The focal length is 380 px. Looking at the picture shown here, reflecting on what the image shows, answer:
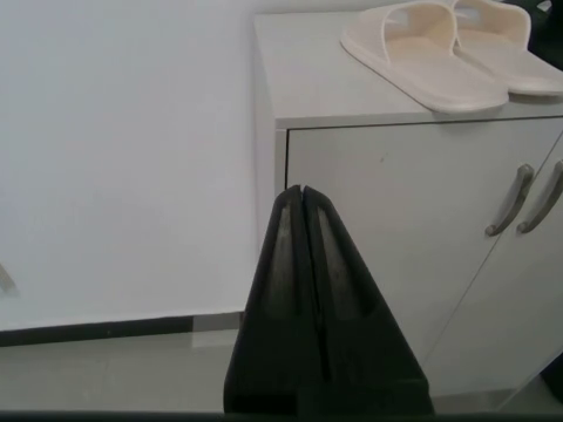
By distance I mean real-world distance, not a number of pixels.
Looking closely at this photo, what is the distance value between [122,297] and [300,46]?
733mm

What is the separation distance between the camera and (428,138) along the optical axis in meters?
0.348

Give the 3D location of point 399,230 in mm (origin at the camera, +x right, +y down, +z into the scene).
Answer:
(127, 21, 425)

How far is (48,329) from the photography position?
94.5cm

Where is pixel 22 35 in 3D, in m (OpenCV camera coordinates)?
(-0.361, -0.244, 0.522)

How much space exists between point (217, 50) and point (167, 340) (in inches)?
29.82

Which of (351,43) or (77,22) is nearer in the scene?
(351,43)

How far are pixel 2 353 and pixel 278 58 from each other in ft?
3.439

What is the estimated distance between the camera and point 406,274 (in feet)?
1.590

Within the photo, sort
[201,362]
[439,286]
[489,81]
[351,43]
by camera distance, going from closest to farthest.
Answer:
[489,81] < [351,43] < [439,286] < [201,362]

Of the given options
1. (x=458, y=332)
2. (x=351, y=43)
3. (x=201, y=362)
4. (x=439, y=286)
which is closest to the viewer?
(x=351, y=43)

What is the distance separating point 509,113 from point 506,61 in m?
0.059

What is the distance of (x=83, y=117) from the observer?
1.988 ft

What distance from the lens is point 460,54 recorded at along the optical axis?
393 mm

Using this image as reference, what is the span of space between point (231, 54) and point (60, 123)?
11.75 inches

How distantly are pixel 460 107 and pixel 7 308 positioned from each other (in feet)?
3.375

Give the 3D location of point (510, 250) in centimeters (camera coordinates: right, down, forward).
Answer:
(28.5, 4.9, 48.6)

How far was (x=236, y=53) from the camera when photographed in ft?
1.871

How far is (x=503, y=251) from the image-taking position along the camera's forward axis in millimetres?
485

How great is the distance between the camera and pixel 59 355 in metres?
0.961

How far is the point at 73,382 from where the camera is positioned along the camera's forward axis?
92.1 centimetres

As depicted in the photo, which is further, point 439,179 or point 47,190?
point 47,190

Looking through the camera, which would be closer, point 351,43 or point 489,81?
point 489,81
